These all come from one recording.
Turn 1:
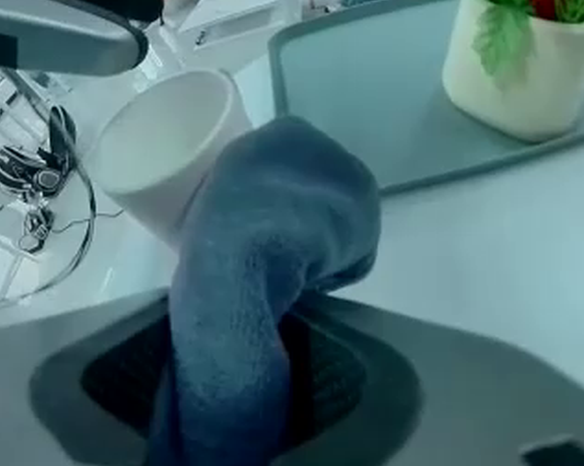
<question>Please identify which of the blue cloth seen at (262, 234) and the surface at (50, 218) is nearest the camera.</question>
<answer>blue cloth seen at (262, 234)</answer>
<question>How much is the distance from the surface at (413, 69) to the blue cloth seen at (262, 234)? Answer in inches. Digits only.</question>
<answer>8.6</answer>
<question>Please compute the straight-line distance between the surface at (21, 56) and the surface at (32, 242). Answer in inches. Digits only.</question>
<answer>65.3</answer>
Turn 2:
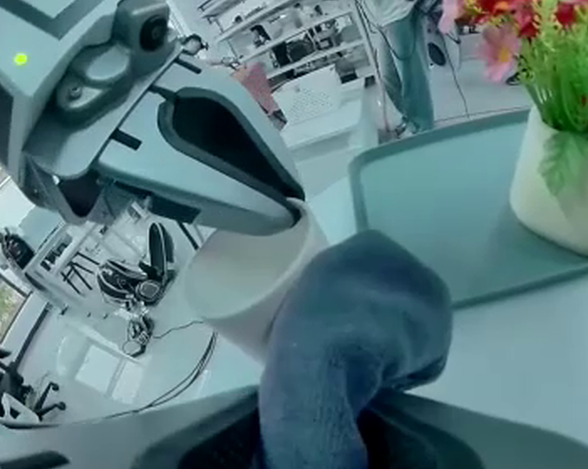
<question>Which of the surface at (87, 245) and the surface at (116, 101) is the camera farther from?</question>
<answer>surface at (87, 245)</answer>
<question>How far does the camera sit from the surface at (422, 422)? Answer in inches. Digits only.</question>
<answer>2.3</answer>
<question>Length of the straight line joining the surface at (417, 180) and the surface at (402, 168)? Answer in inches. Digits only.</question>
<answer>1.4</answer>
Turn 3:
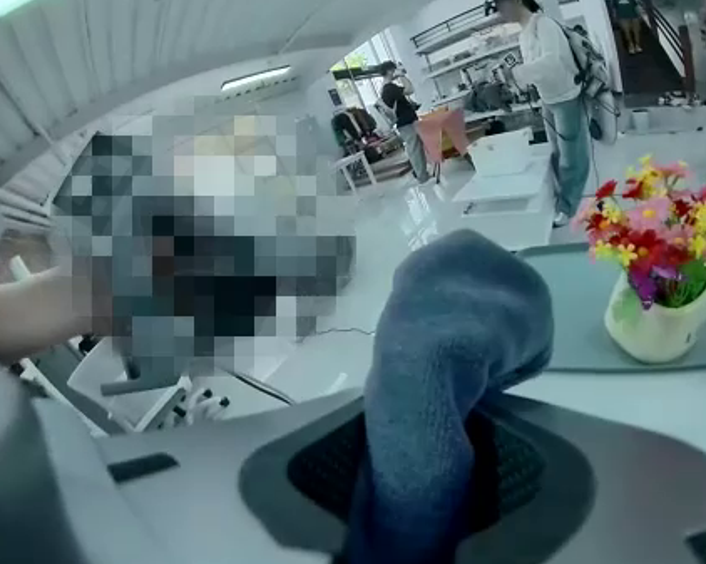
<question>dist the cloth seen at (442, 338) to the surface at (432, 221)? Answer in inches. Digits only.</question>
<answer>89.1</answer>
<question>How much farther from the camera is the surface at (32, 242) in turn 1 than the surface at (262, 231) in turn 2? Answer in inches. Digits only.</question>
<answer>39.3</answer>
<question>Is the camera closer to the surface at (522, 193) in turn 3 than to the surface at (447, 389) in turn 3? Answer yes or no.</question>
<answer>No.</answer>
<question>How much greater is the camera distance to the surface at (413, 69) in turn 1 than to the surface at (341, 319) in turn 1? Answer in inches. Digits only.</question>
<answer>4.9</answer>
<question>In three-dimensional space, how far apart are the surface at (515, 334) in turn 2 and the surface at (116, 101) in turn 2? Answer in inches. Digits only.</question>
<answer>9.4</answer>
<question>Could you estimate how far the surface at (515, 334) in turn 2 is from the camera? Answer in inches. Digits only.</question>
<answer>4.4</answer>
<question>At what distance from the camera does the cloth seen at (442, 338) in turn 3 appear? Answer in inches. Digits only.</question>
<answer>3.0</answer>
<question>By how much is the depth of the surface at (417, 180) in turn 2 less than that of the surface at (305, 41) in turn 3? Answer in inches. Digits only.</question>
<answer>107.3</answer>
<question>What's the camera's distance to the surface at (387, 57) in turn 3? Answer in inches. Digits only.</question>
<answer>155.8</answer>
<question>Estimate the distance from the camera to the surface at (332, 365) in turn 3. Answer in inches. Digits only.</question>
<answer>57.1</answer>
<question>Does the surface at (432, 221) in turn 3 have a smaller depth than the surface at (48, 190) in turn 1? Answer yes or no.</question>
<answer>No.</answer>
